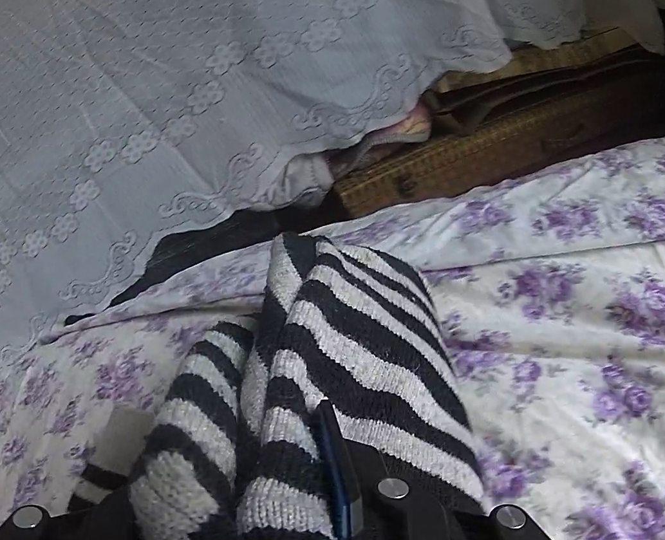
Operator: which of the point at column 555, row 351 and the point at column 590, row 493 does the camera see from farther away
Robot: the point at column 555, row 351
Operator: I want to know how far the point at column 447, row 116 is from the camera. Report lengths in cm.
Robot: roughly 52.5 centimeters
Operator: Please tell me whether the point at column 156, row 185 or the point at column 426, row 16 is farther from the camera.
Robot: the point at column 156, row 185
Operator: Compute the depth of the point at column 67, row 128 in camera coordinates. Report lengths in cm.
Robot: roughly 43.8 centimeters
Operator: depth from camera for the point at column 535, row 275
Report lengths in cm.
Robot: roughly 26.2 centimeters
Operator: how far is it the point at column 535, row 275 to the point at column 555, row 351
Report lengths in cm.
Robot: roughly 6.0 centimeters
